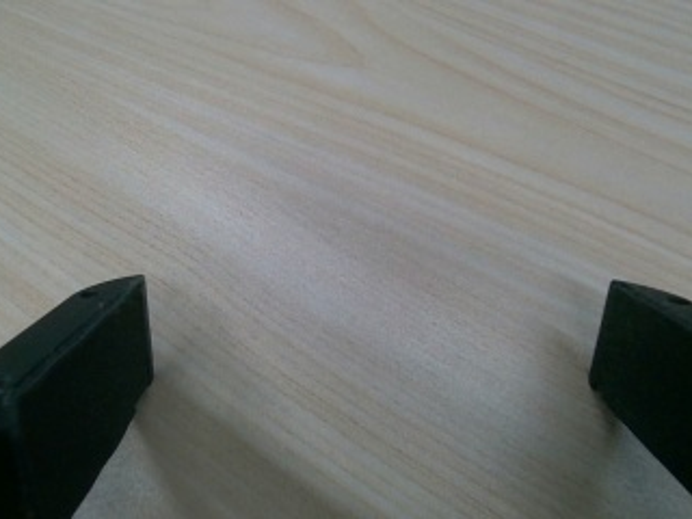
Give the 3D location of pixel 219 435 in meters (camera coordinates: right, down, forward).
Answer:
(-0.026, 0.035, 0.093)

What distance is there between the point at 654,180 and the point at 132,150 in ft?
0.46

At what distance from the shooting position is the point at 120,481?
8.9cm

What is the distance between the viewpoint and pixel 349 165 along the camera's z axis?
125 mm

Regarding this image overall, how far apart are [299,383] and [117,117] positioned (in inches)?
3.61

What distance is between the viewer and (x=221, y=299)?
0.11m

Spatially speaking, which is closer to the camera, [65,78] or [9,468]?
[9,468]

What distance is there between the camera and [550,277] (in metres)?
0.11

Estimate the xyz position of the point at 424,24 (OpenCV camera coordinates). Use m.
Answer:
(0.025, -0.076, 0.152)

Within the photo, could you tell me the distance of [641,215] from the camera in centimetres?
12.1

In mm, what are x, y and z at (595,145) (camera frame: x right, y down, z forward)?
(68, -31, 131)

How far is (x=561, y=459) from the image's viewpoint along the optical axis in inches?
3.71

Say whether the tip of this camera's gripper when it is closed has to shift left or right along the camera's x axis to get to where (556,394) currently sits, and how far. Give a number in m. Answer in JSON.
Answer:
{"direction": "right", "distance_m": 0.041}

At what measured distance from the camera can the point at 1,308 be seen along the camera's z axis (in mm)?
103

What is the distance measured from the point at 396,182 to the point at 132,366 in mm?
77

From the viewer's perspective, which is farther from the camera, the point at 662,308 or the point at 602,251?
the point at 602,251

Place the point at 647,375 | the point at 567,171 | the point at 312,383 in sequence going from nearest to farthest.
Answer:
the point at 647,375 < the point at 312,383 < the point at 567,171

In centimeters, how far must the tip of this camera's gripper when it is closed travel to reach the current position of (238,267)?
2.9

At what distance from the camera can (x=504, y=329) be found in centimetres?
10.6

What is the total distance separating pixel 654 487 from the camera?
9.3 centimetres

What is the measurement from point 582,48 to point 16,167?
170 mm

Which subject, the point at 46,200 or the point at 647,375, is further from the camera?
the point at 46,200

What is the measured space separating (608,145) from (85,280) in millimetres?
140

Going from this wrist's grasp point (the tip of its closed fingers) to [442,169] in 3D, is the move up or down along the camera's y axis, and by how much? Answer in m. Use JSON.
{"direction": "up", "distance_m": 0.030}

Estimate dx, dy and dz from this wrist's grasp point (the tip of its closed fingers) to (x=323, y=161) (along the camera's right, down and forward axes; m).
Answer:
(-0.010, -0.033, 0.013)

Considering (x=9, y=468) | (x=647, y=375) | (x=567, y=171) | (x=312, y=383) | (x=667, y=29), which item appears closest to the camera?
(x=9, y=468)
